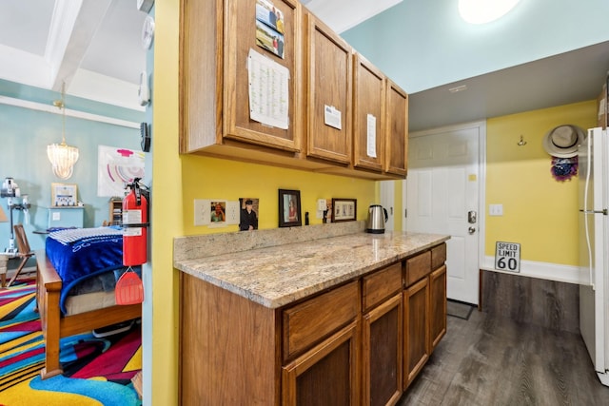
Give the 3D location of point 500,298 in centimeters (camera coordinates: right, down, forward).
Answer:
(205, 100, 282)

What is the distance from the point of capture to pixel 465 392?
1645mm

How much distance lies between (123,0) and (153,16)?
212 cm

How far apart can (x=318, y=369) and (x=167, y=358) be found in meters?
0.68

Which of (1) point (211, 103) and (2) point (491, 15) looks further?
(2) point (491, 15)

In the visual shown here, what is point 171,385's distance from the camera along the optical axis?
3.87ft

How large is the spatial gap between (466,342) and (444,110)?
2.17 m

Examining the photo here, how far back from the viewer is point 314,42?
54.1 inches

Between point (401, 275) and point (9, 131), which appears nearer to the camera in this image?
point (401, 275)

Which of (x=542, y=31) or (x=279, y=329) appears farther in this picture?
(x=542, y=31)

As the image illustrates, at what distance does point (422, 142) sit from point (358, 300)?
2875mm

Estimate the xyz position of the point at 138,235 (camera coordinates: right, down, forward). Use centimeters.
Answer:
(-69, 14, 112)

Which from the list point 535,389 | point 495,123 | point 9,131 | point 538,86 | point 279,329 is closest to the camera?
point 279,329

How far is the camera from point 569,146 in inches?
97.8

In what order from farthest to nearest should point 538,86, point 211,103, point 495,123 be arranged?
point 495,123
point 538,86
point 211,103

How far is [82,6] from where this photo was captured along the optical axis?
2168 mm

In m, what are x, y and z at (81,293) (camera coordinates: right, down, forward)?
(-1.53, 0.62, 1.85)

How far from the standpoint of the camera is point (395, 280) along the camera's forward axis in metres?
1.40

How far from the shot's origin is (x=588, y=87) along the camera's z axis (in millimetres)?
2168

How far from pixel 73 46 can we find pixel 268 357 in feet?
12.1

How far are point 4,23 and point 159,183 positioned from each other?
12.7 ft

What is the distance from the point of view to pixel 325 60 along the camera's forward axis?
1460 millimetres

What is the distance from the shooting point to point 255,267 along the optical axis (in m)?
1.06
